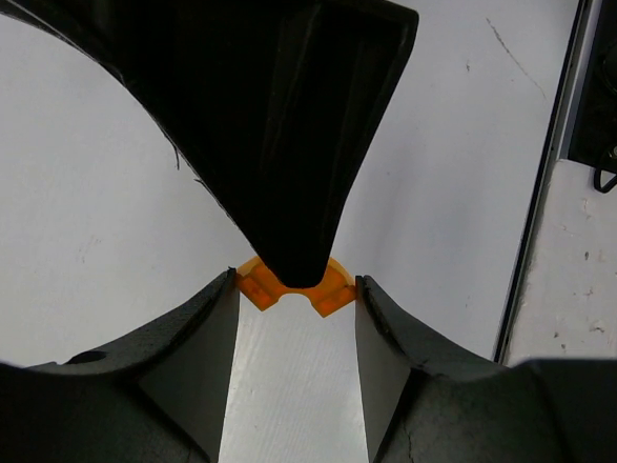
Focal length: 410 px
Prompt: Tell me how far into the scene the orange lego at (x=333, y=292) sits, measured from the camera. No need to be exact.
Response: approx. 14 cm

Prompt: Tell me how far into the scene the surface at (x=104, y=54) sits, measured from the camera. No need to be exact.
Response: approx. 8 cm

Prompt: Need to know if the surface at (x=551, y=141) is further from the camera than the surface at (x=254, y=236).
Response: yes

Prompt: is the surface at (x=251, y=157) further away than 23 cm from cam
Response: no

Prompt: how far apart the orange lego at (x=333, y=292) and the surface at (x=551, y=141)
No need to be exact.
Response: approx. 35 cm

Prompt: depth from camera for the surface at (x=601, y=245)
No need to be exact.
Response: approx. 37 cm

